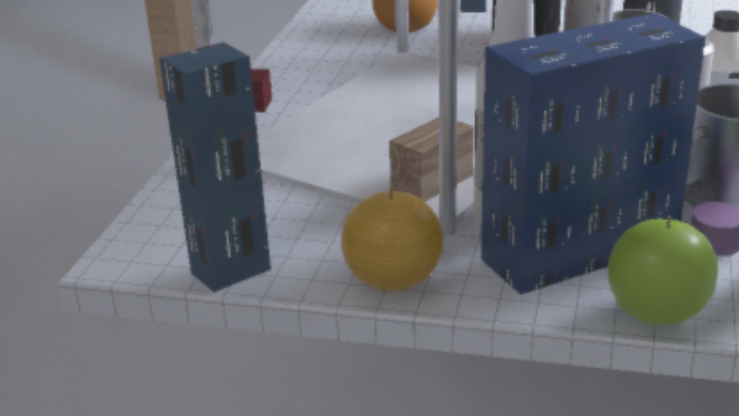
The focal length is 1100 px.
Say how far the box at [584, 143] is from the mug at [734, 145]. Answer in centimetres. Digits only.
19.0
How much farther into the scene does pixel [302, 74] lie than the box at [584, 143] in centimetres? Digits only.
45.7
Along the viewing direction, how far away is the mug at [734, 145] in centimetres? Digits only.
94.9
